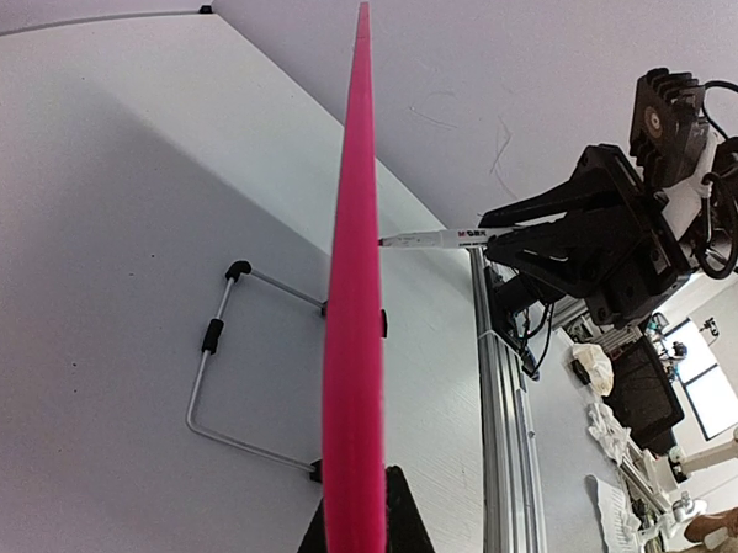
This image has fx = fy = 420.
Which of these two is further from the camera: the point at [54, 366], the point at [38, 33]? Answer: That would be the point at [38, 33].
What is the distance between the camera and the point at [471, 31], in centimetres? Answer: Depth: 64.6 cm.
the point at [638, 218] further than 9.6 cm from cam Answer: Yes.
